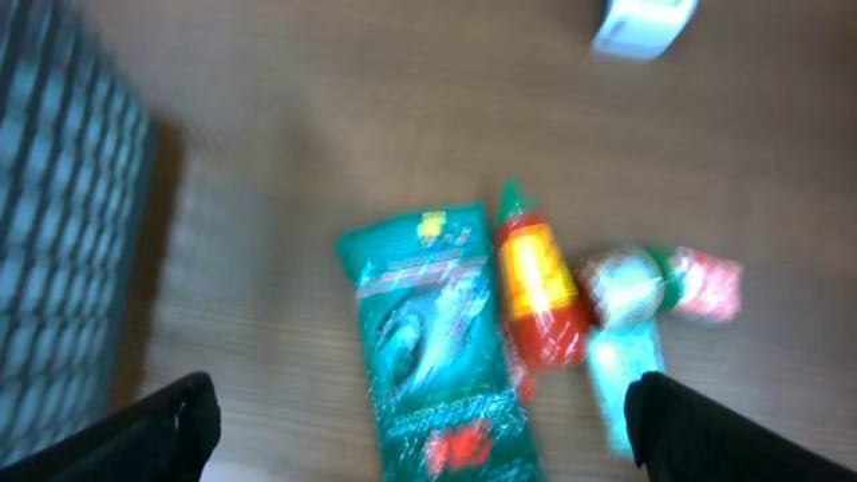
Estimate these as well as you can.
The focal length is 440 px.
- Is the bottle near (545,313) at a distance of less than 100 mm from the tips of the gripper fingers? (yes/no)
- No.
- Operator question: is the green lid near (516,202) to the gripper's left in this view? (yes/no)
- No.
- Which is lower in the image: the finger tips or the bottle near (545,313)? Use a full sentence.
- In the image, the finger tips appear lower than the bottle near (545,313).
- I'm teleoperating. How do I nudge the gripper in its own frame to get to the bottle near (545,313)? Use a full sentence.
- Measured from the fingertips in the end effector's frame, the bottle near (545,313) lies 10.1 cm to the right, 15.1 cm down and 24.2 cm forward.
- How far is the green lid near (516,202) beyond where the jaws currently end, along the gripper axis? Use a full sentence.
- Looking down the gripper's axis, the fingertips are behind the green lid near (516,202) by 32.5 cm.
